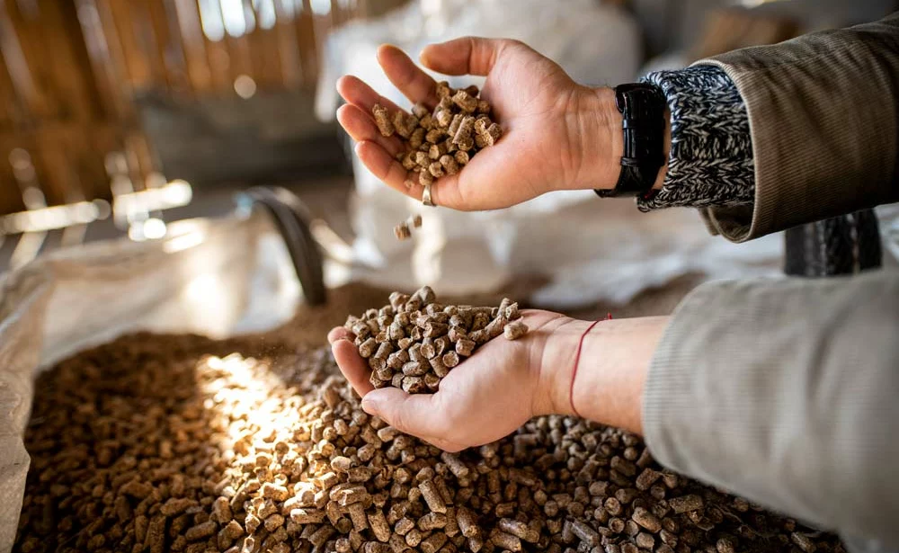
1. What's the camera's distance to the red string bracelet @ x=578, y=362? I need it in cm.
The red string bracelet @ x=578, y=362 appears at a camera distance of 42.3 cm.
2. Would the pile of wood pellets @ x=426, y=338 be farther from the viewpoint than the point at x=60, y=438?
no
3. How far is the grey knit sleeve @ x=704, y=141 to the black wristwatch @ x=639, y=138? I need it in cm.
The direct distance between the grey knit sleeve @ x=704, y=141 and the black wristwatch @ x=639, y=138 works out to 3.9 cm.
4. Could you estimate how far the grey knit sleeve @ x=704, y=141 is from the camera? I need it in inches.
The grey knit sleeve @ x=704, y=141 has a depth from the camera of 18.4 in.
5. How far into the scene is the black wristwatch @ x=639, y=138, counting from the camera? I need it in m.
The depth of the black wristwatch @ x=639, y=138 is 0.482 m.
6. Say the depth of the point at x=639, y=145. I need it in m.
From the viewpoint of this photo, the point at x=639, y=145 is 0.483 m away.
